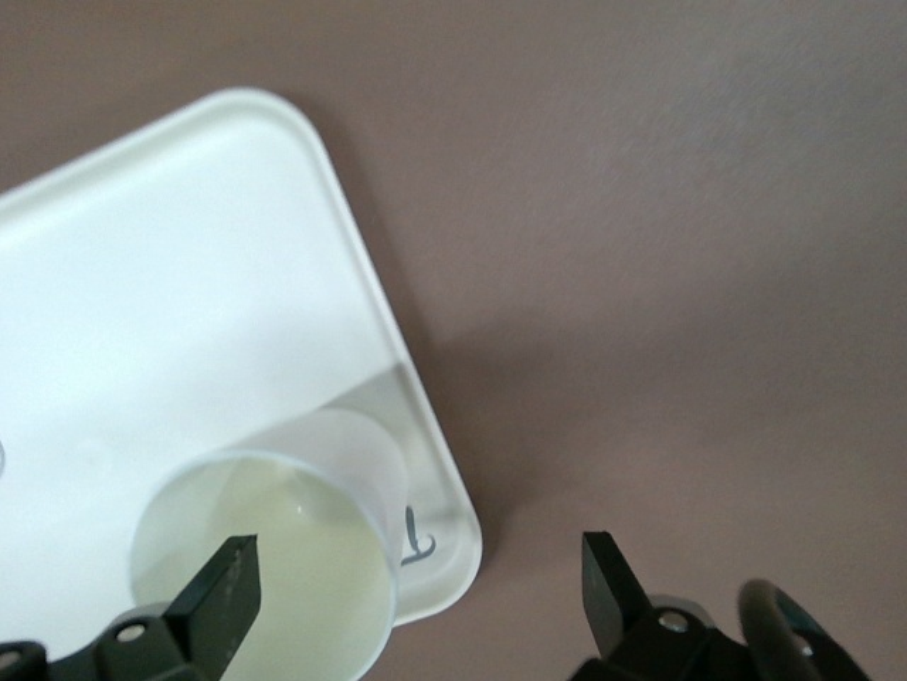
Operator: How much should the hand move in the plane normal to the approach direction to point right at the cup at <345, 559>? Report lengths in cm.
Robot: 3.1 centimetres left, 2.6 centimetres down
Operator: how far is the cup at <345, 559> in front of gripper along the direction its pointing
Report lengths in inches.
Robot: roughly 1.5 inches
